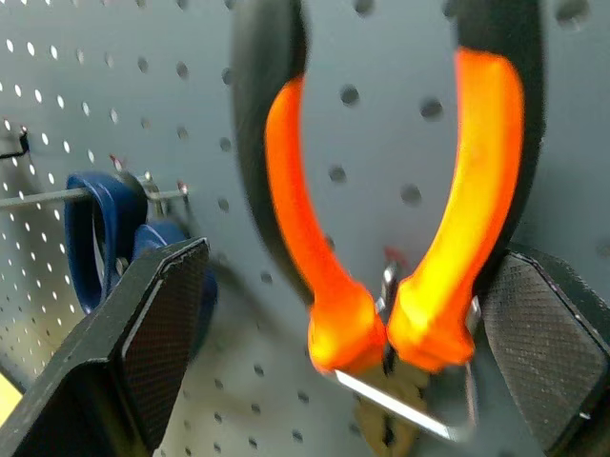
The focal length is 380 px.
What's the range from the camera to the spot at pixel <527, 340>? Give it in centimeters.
~7.4 cm

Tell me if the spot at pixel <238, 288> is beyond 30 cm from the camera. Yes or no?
No

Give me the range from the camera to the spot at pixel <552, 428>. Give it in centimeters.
~6.7 cm

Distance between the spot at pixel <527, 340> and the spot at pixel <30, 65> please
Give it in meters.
~0.254 m

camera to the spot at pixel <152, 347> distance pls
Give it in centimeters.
~6.7 cm

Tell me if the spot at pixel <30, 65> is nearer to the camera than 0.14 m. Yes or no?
No

